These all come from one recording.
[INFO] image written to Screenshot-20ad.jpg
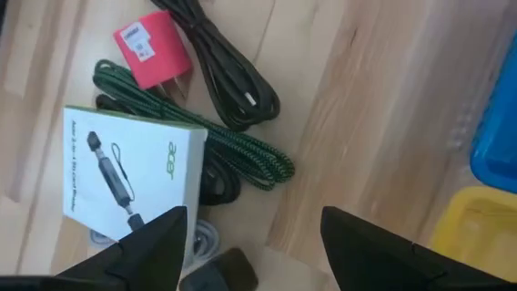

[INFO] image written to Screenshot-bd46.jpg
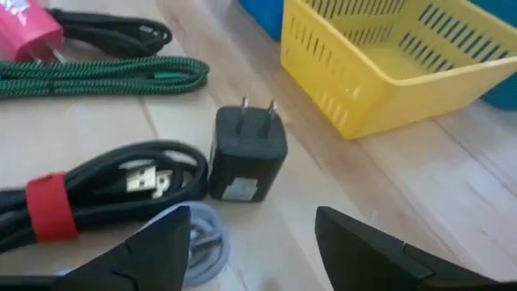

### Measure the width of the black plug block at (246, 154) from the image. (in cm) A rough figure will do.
3

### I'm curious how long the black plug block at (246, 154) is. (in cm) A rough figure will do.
5

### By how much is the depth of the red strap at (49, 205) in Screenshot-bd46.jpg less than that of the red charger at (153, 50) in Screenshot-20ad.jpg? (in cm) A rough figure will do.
7

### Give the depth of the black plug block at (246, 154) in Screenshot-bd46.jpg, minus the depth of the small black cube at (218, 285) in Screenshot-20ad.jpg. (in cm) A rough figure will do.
-4

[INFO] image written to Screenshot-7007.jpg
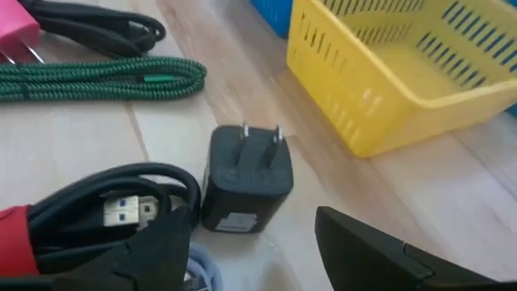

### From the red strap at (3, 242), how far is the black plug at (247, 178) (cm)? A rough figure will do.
9

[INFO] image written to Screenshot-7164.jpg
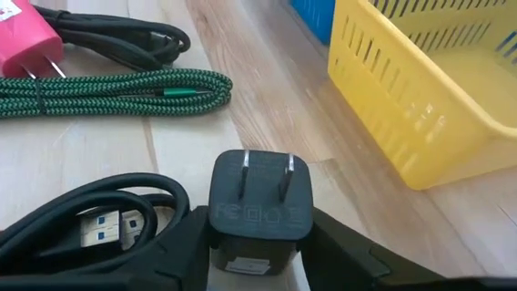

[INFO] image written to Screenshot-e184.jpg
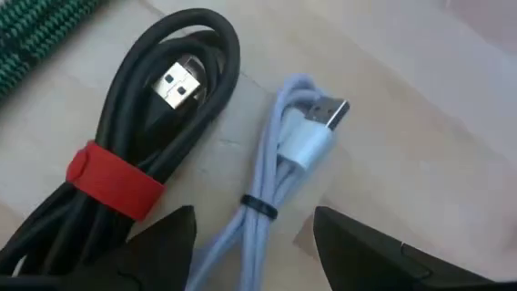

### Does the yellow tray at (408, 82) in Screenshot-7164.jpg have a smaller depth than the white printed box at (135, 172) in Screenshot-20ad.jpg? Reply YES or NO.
YES.

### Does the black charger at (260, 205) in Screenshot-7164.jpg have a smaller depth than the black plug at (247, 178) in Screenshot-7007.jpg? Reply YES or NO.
YES.

